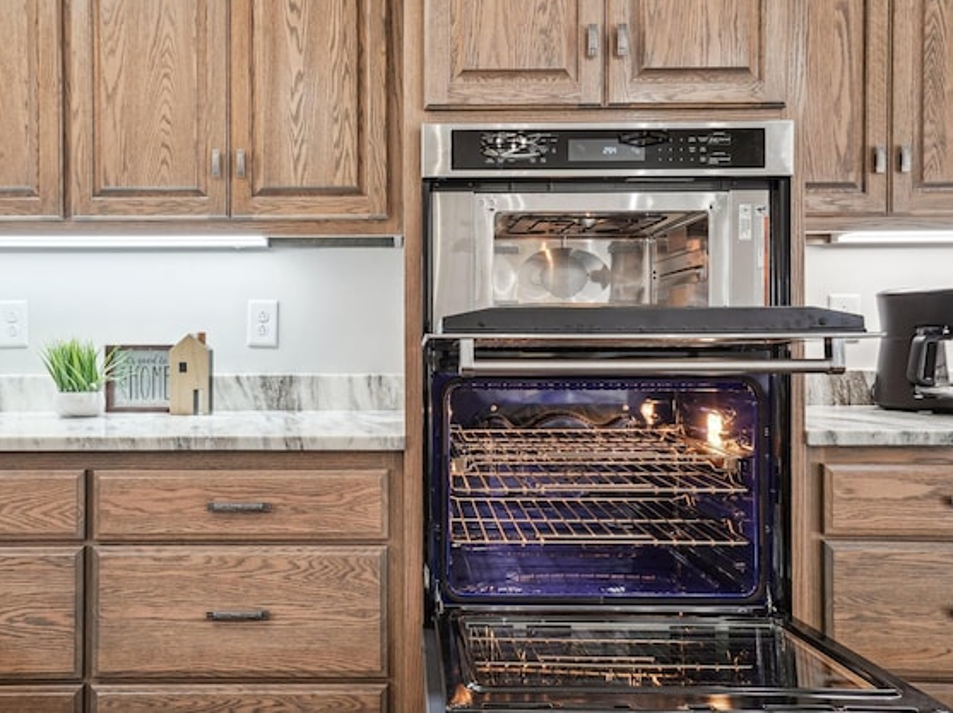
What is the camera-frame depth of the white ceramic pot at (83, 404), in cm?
199.9
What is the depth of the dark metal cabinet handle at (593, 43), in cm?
158.2
